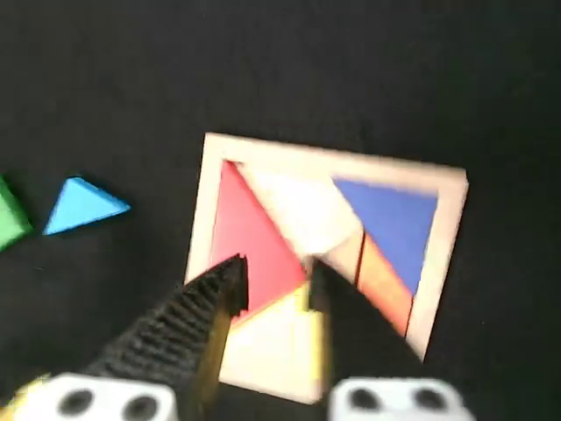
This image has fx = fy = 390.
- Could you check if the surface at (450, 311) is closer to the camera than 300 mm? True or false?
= True
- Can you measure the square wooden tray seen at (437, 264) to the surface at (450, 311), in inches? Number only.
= 1.0
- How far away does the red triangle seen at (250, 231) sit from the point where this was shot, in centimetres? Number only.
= 18.6
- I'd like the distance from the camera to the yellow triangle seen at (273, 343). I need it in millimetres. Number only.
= 196
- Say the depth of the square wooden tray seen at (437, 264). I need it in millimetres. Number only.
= 179
